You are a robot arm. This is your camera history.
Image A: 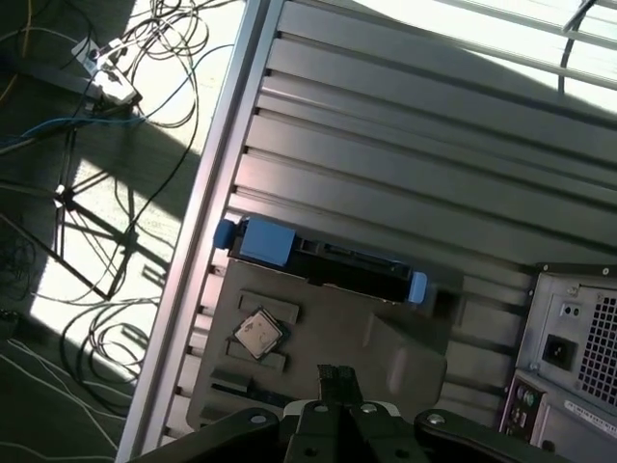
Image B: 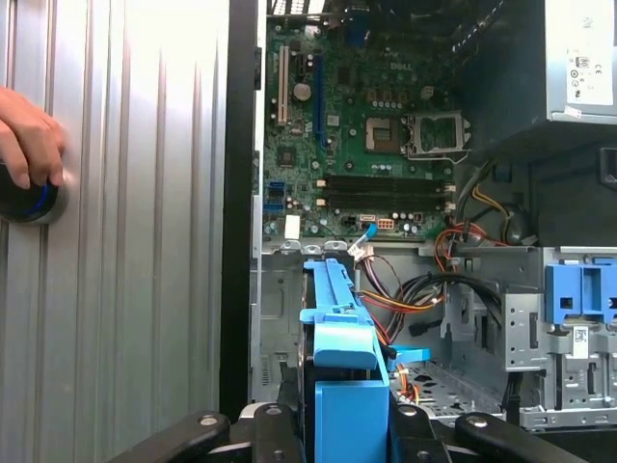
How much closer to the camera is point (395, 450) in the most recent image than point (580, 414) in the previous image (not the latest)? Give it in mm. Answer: 167 mm
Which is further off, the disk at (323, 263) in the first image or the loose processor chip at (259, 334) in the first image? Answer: the loose processor chip
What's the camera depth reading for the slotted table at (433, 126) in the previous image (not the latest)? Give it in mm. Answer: 370 mm
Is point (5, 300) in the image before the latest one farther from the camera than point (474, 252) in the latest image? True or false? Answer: true
